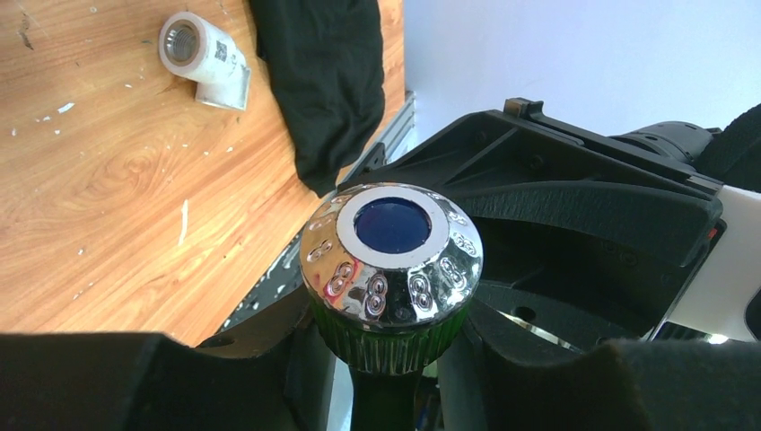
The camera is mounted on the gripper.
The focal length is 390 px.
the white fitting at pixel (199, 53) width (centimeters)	3.7
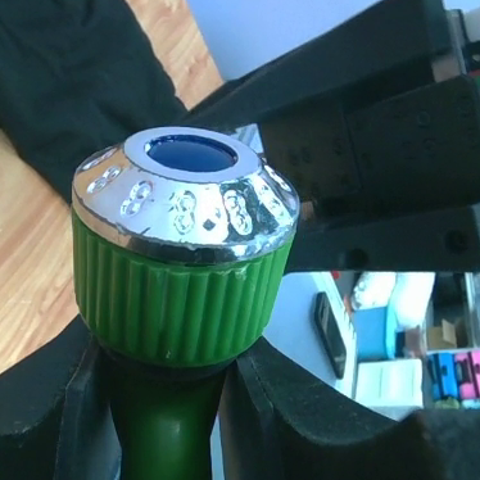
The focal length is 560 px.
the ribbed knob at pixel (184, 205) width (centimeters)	3.5
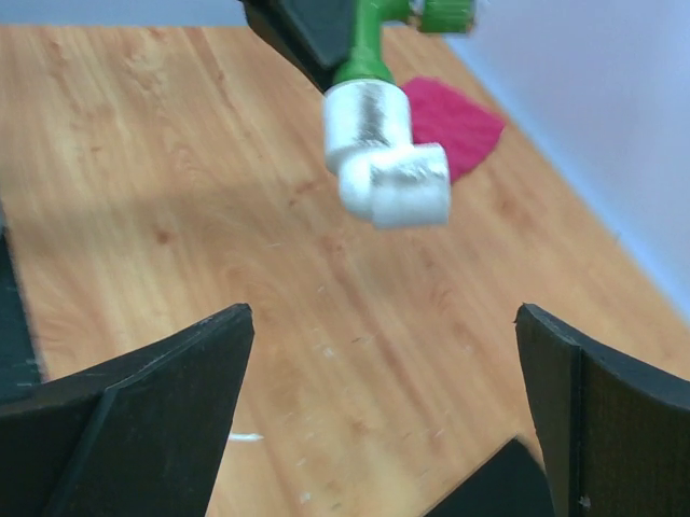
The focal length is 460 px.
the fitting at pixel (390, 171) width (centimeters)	4.7
